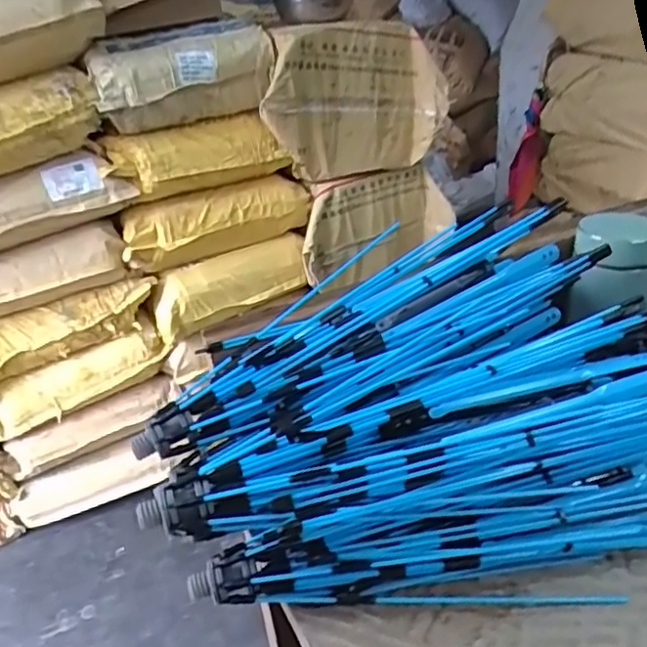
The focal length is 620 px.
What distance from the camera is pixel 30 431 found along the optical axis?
1327 mm

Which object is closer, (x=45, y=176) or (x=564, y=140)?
(x=45, y=176)

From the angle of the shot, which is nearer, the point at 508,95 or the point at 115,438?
the point at 115,438

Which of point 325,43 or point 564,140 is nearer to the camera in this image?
point 325,43

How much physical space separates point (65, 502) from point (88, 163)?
740mm

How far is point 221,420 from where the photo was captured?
0.36 m

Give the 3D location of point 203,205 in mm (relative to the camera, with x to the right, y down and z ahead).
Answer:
(-259, -255, 1351)

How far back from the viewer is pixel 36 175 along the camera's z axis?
3.860 ft

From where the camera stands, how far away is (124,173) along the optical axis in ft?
4.06

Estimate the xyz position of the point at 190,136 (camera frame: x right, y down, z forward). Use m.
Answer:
(-0.272, -0.381, 1.273)

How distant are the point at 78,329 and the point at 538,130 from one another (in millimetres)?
1578

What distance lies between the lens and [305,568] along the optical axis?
33.1 centimetres

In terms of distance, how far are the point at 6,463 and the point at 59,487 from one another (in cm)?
12.3

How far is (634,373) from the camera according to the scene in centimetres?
36.2

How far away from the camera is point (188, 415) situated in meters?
0.36

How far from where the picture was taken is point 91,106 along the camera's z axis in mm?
1154

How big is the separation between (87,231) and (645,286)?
1074mm

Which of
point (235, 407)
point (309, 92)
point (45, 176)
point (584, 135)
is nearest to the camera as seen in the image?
point (235, 407)

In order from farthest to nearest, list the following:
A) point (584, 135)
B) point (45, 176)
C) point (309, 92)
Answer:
point (584, 135) → point (309, 92) → point (45, 176)

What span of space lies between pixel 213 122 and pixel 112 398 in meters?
0.63

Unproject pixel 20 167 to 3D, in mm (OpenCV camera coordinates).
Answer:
(-581, -298, 1196)

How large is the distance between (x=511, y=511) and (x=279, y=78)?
106.3 cm

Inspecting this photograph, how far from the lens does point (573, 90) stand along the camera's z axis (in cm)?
194.0
